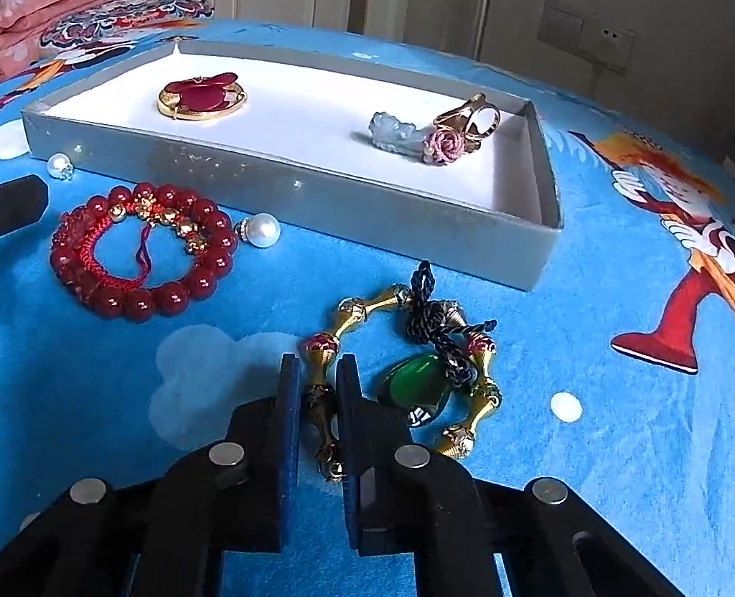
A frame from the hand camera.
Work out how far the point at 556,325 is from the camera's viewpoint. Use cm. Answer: 17.2 cm or so.
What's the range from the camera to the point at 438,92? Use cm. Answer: I'd say 29.5 cm.
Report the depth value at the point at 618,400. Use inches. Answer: Close to 5.8 in.
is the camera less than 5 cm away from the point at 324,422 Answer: Nope
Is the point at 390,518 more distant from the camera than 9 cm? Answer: Nope
